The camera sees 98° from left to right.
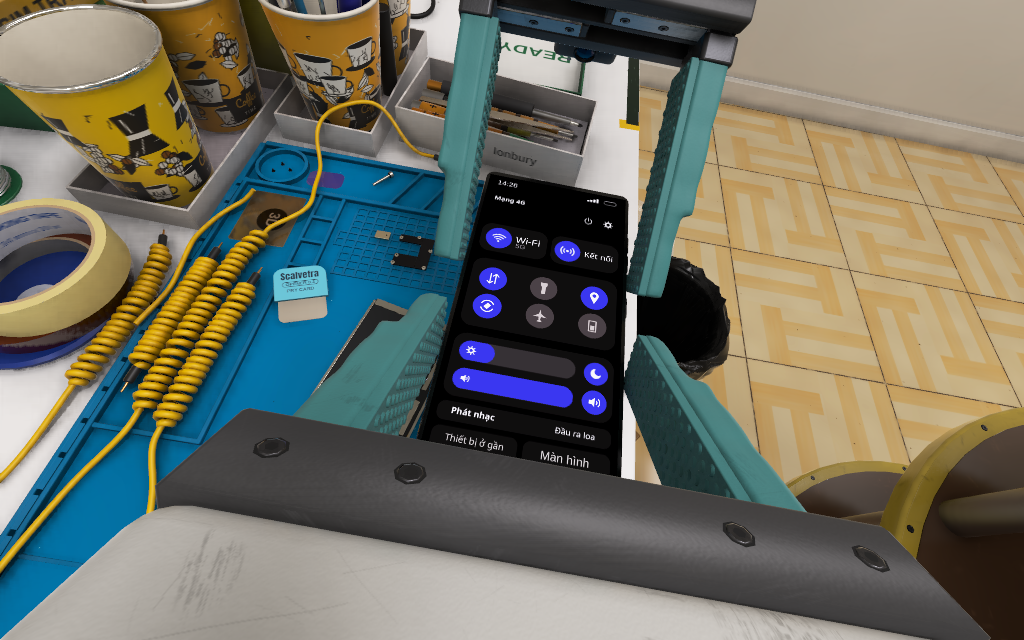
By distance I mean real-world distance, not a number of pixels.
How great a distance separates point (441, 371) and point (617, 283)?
0.302 ft

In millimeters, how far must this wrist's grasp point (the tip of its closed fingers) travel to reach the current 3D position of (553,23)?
138

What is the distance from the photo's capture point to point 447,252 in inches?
7.47

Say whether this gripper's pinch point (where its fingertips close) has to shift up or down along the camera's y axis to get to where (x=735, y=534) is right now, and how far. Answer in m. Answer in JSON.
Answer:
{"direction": "down", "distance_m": 0.023}

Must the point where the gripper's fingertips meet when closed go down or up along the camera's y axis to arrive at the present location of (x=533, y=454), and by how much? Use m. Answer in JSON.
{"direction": "down", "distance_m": 0.041}

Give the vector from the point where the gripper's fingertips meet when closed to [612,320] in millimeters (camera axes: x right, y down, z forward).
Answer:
(34, -9, 14)

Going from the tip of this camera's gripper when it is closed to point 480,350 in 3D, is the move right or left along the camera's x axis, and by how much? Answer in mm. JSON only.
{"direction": "left", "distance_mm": 23}

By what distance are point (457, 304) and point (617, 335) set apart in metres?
0.071

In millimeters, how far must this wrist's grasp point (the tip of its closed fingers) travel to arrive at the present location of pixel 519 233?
62

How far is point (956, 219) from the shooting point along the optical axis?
63.96 inches

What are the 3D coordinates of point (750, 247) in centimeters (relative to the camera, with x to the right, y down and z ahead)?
(76.7, -23.3, 143.3)

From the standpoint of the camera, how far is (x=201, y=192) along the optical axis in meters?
0.321

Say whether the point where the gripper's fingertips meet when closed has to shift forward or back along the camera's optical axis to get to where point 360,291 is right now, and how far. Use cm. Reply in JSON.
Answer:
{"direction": "forward", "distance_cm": 12.8}

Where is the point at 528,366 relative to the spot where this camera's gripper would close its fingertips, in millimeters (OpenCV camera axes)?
(-4, 10, -2)

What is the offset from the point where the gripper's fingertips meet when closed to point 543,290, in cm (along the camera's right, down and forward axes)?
(0.4, -2.2, 1.8)

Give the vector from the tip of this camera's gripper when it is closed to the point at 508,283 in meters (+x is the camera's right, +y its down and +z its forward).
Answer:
(-0.012, -0.026, 0.018)

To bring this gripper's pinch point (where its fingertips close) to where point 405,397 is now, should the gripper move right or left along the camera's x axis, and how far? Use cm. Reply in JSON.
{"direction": "left", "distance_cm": 4.0}

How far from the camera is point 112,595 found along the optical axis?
4.2cm

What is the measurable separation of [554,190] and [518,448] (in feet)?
0.451

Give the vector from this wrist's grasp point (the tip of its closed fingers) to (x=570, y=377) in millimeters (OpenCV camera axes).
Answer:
(14, 14, -3)
